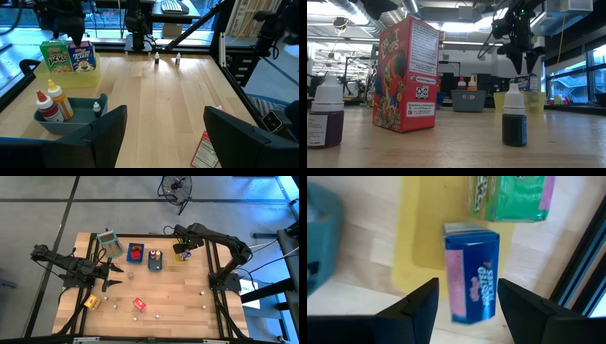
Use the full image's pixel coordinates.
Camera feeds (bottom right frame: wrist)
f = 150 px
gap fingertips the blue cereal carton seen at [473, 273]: 0.009 m
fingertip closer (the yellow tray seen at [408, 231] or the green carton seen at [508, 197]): the green carton
